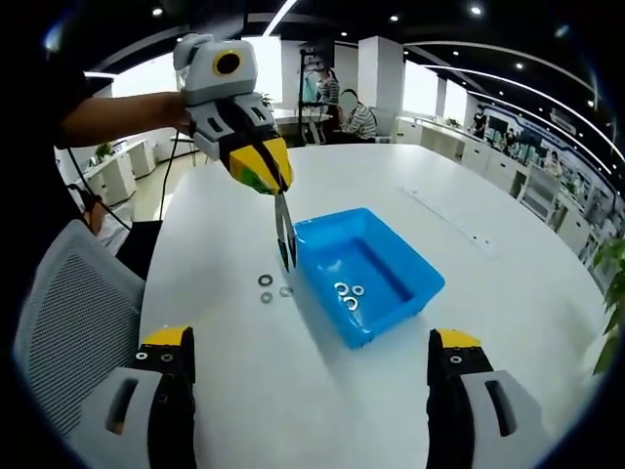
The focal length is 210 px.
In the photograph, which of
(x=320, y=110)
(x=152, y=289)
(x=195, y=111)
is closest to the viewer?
(x=195, y=111)

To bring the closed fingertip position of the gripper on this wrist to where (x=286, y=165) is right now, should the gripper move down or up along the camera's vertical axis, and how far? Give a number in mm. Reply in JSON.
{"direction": "up", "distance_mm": 122}

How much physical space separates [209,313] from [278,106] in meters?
4.304

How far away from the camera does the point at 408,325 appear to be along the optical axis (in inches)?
8.11

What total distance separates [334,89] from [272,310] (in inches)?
89.35

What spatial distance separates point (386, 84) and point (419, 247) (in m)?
4.396

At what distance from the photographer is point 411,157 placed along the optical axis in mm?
758

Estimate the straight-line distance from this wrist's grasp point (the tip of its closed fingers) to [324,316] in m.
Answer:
0.100

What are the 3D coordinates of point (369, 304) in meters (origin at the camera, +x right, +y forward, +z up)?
(0.067, 0.230, -0.077)

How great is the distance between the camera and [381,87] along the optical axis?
3127 millimetres

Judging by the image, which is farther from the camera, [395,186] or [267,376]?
[395,186]

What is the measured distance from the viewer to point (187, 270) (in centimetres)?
26.7

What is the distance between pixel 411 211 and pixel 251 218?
32.8cm

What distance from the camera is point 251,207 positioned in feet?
1.327

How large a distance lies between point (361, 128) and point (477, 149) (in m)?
1.447

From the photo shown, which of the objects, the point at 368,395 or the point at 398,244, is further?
the point at 398,244

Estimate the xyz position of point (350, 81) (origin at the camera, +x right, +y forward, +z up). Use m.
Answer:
(0.764, 3.339, 3.287)

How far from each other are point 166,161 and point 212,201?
172.48 inches

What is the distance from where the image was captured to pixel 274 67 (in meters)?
2.980

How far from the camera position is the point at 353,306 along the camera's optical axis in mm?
226

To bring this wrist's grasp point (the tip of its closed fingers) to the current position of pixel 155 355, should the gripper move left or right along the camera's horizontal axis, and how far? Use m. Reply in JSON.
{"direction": "left", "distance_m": 0.077}

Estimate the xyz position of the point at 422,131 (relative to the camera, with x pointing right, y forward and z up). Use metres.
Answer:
(1.590, 2.414, 1.575)

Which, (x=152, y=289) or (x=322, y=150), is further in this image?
(x=322, y=150)

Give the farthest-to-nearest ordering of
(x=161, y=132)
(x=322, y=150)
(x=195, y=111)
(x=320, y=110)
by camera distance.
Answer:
(x=161, y=132) → (x=320, y=110) → (x=322, y=150) → (x=195, y=111)

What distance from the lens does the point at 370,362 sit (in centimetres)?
17.6

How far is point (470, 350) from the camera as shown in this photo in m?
0.067

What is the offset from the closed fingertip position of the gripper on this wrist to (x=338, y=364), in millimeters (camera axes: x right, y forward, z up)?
(21, 50, -62)
